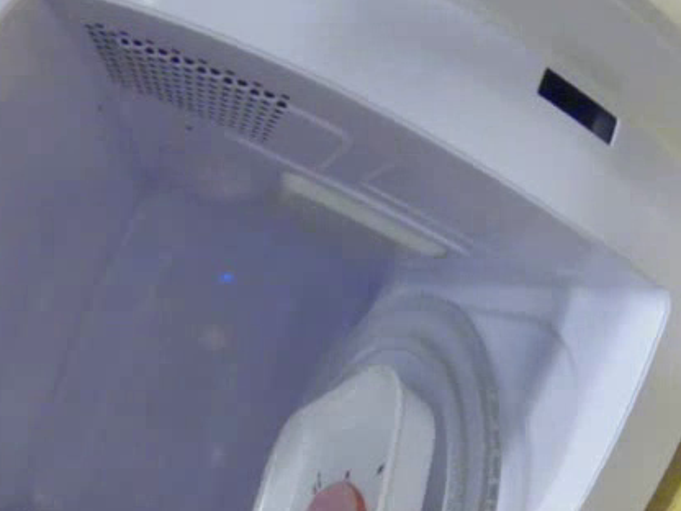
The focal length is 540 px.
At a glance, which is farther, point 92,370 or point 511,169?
point 92,370

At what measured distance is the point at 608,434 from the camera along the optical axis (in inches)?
4.73

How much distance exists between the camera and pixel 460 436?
6.61 inches

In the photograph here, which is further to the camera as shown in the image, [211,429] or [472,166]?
[211,429]

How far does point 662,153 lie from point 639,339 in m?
0.06

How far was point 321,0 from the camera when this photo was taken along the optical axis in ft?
0.34

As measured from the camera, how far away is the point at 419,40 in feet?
0.36

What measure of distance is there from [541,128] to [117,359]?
1.043 ft

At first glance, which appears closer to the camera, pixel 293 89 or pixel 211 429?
pixel 293 89

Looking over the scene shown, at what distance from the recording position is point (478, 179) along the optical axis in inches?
4.71

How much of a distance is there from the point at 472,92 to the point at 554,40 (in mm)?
26

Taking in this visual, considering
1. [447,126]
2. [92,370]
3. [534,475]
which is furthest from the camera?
[92,370]

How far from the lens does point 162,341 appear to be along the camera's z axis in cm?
34.2

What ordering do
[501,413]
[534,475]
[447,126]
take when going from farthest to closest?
[501,413] → [534,475] → [447,126]

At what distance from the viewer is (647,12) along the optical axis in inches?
3.42

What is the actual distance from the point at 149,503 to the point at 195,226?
23.3 centimetres

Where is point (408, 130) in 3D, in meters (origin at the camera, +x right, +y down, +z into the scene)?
(0.015, -0.031, 0.112)

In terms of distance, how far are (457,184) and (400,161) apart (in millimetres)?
16

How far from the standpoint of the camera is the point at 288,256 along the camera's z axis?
35.5 centimetres

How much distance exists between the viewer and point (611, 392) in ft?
0.42

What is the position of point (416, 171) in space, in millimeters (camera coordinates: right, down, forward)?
(19, -25, 133)

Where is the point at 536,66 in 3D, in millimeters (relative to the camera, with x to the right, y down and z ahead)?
(47, -55, 117)
